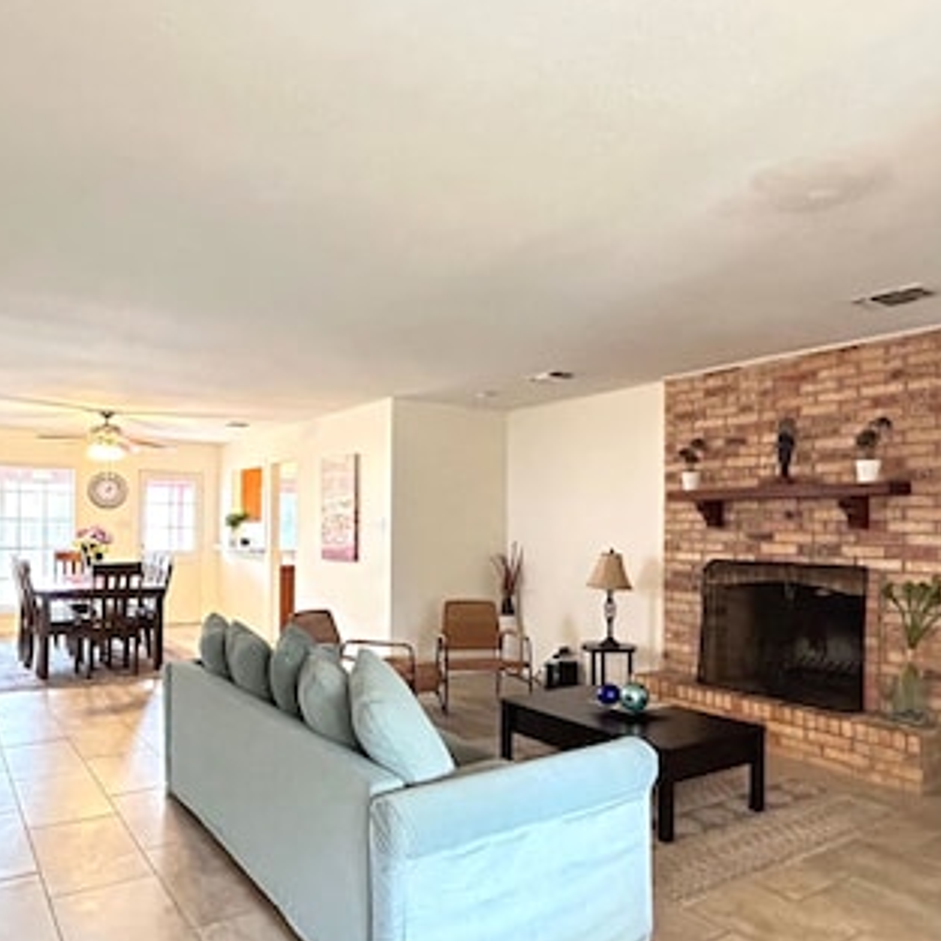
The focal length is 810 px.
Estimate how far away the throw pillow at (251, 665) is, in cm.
326.4
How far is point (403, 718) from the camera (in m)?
2.258
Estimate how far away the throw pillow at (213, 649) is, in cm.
364.6
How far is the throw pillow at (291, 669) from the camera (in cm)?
298.8
